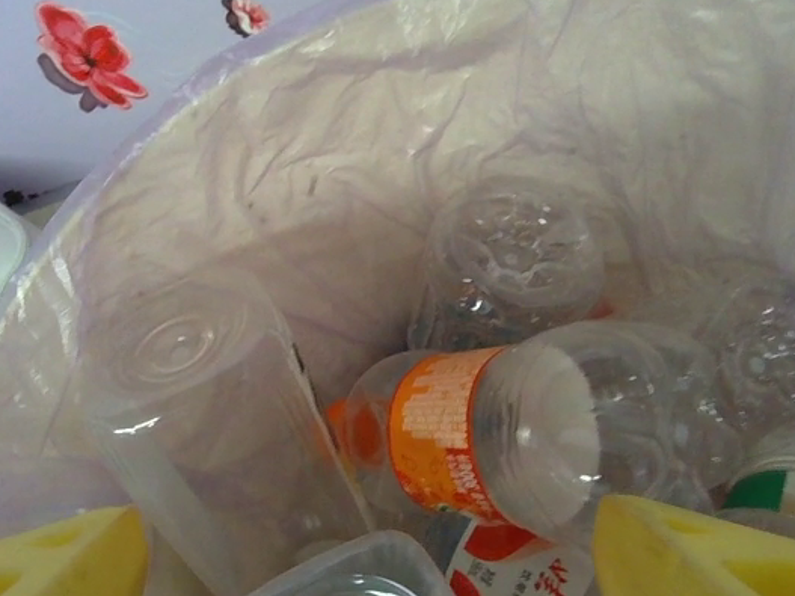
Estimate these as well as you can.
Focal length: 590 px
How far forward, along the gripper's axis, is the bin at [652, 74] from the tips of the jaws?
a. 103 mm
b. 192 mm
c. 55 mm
a. 103 mm
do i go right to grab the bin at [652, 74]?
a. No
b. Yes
b. Yes
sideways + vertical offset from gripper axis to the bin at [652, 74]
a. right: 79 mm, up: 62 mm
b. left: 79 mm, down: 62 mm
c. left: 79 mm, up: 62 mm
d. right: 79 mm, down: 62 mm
a. right: 79 mm, up: 62 mm
